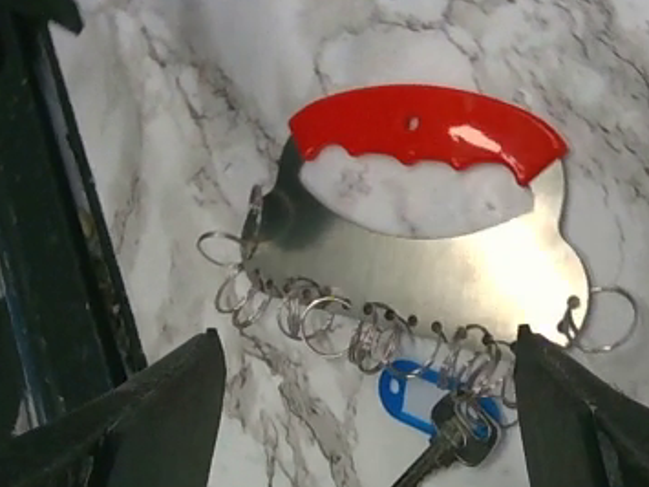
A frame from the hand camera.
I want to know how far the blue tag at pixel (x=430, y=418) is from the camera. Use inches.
9.7 in

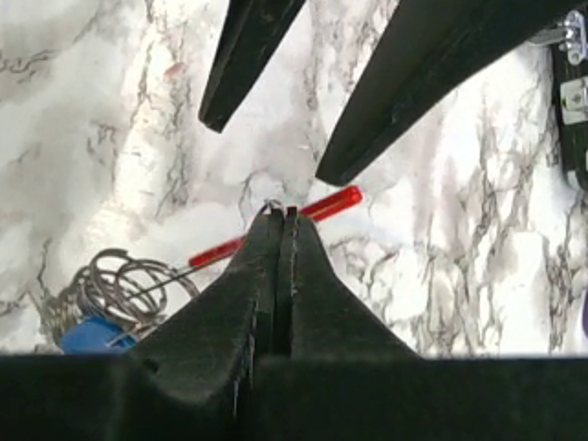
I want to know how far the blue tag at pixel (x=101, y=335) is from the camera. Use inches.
13.6 in

